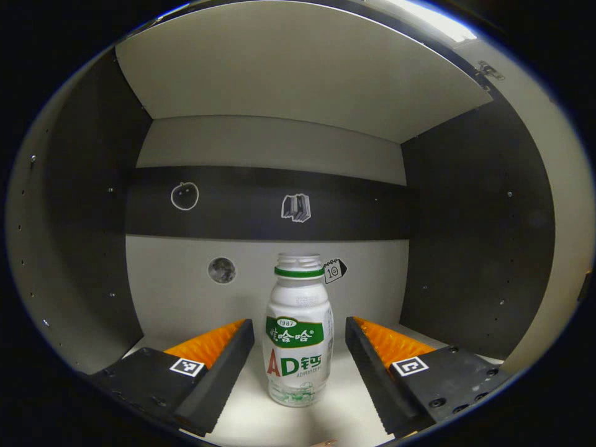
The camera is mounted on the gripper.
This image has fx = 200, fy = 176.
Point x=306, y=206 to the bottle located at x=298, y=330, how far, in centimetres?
Roughly 20.2 centimetres.
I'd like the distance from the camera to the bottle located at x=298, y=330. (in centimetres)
Roughly 12.1 centimetres.
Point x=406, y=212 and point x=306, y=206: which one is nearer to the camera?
Point x=306, y=206.
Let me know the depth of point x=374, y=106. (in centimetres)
Roughly 24.2 centimetres.
